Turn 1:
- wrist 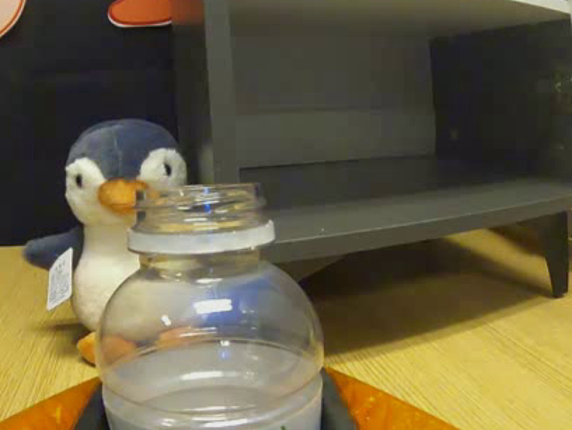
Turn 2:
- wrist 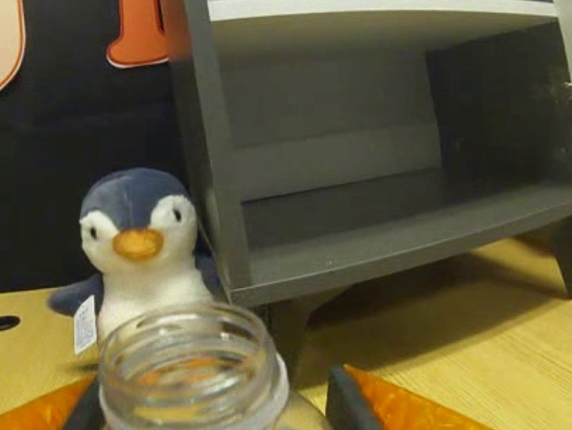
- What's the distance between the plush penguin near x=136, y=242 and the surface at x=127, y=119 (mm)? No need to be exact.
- 414 millimetres
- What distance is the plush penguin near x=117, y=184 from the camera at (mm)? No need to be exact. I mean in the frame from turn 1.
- 268 millimetres
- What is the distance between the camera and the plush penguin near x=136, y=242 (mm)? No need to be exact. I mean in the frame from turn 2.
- 285 millimetres
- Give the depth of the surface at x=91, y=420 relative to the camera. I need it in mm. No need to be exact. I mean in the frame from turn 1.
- 110 millimetres
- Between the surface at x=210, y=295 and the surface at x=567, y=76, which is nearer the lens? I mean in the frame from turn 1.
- the surface at x=210, y=295
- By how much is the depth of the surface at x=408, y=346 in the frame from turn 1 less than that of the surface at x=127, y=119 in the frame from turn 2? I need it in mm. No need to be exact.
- 298 millimetres
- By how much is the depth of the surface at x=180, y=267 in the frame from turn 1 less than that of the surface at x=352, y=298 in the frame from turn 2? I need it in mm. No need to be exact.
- 357 millimetres
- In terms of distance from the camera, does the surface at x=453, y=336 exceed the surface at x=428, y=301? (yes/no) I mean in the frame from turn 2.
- no
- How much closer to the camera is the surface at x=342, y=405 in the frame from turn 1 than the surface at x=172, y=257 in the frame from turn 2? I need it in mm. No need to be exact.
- 183 millimetres
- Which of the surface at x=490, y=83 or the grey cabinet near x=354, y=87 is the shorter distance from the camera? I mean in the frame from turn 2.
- the surface at x=490, y=83
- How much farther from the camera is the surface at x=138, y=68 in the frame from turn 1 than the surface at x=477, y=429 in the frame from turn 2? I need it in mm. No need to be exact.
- 491 millimetres
